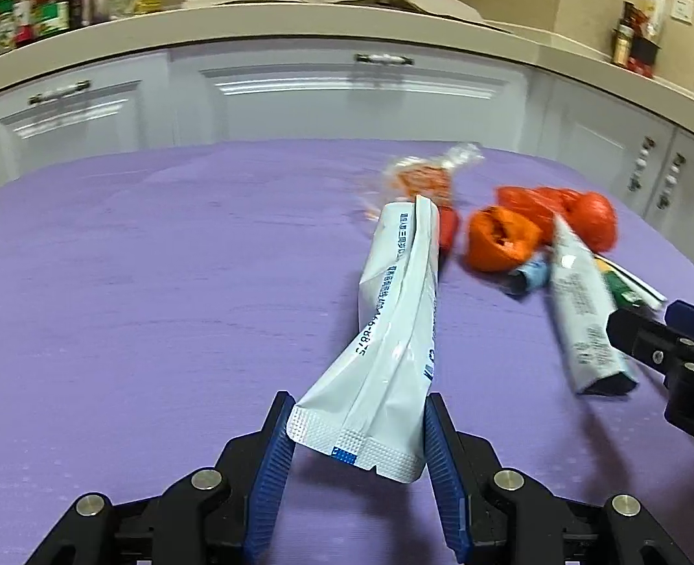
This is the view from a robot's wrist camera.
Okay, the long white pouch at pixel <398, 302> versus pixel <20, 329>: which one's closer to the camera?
It looks like the long white pouch at pixel <398, 302> is nearer.
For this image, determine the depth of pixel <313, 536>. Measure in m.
Roughly 0.117 meters.
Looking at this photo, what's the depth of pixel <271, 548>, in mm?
Looks like 112 millimeters.
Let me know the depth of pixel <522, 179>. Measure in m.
The camera is 0.401 meters from pixel <522, 179>.
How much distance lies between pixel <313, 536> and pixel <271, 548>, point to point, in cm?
roughly 1.5 centimeters
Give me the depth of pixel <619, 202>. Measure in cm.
40.1 centimeters or so.
